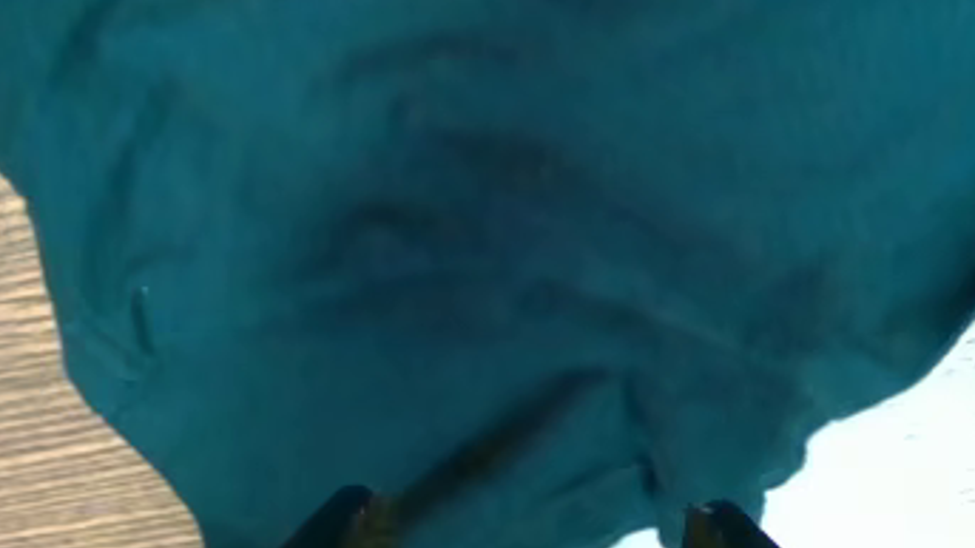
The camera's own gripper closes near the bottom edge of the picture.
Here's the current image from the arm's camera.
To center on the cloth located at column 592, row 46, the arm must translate right.
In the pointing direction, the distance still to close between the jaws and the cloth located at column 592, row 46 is 13 cm.
